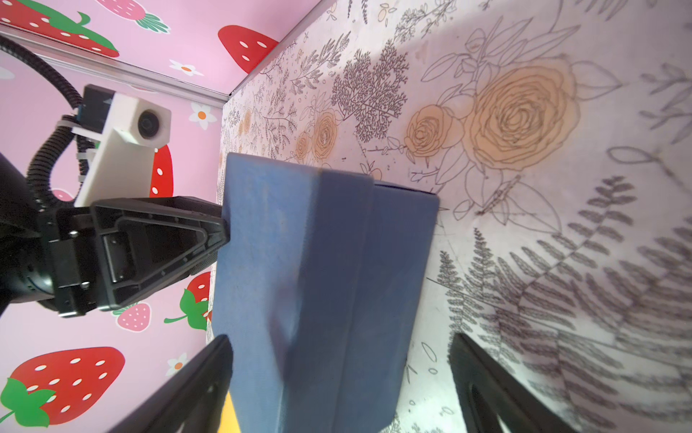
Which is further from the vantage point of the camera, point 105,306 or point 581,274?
point 105,306

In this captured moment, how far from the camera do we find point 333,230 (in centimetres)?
8.2

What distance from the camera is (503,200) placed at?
0.10 meters

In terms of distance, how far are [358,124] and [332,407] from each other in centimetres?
15.8

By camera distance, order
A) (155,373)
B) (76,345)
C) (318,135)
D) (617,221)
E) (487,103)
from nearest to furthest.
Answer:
(617,221) < (487,103) < (318,135) < (76,345) < (155,373)

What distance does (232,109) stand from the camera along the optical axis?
1.707 ft

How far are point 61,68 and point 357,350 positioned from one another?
750 mm

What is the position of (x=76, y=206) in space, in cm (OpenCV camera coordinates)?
(-14.5, -0.3, 13.2)

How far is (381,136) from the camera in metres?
0.16

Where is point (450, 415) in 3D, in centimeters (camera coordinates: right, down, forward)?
(5.2, 9.0, 11.6)

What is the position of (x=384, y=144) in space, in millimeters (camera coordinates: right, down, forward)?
(28, -42, 159)

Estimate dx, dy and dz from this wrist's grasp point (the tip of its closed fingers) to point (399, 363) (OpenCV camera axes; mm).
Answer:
(31, 27, 37)

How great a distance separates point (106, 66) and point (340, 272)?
711 mm

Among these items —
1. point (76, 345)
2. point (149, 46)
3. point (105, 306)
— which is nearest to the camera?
point (105, 306)

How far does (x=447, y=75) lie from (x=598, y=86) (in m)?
0.06

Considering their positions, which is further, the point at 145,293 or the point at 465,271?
the point at 145,293

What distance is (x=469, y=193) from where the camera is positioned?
11.4 cm

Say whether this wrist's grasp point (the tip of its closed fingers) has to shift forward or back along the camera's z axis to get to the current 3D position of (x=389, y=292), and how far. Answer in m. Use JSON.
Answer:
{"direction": "forward", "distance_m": 0.018}

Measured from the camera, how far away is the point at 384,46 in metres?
0.16

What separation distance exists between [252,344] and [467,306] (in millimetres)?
101

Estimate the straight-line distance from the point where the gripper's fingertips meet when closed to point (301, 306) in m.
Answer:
0.03

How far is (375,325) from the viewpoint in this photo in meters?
0.11

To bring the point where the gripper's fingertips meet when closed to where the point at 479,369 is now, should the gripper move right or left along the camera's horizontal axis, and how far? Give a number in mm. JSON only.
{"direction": "right", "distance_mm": 43}

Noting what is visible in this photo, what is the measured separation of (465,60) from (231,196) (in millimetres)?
147

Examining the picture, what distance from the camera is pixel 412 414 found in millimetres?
132

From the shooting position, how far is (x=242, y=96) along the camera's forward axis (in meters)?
0.46
